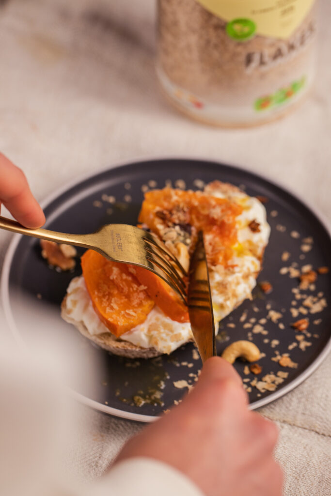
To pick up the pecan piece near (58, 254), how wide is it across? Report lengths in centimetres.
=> about 1.6 centimetres
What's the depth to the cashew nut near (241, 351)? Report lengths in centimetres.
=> about 47.0 centimetres
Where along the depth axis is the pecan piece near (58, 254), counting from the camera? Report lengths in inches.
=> about 20.5 inches
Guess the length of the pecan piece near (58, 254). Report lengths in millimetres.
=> about 28 millimetres
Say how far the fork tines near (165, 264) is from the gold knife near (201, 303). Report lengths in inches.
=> about 1.3 inches
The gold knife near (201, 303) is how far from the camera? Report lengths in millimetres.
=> about 444 millimetres
